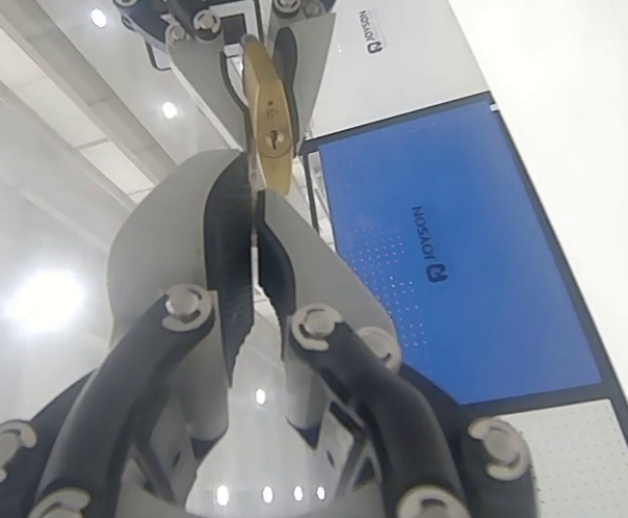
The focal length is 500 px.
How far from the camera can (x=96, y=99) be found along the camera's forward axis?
4.941 meters

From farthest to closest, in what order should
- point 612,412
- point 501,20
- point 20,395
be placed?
point 20,395, point 612,412, point 501,20

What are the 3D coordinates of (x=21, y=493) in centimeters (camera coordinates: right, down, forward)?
(-4.1, 3.3, 6.9)

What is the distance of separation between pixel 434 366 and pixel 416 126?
47.97 inches

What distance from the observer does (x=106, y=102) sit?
16.594 ft

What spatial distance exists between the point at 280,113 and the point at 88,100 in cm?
550.4

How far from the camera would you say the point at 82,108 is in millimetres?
4754

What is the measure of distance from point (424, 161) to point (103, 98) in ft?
13.085

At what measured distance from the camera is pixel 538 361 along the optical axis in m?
2.082

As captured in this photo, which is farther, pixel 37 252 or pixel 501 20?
pixel 37 252

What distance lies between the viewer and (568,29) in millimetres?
365

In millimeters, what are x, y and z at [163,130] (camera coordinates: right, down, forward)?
(-1780, -1513, 5659)

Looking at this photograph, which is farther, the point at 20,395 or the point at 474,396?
the point at 20,395

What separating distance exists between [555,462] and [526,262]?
77.7cm

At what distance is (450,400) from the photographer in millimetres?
88

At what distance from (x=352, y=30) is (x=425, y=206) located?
4.325 feet

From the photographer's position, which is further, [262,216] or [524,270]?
[524,270]

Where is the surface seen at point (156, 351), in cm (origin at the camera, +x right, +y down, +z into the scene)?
(-2.7, 1.6, 8.5)

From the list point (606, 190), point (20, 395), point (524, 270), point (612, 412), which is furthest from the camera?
point (20, 395)

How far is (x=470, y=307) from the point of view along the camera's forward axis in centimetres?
221.3

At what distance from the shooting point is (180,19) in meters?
0.159

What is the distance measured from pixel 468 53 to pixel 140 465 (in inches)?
119.98

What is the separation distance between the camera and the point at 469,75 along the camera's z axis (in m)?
2.674
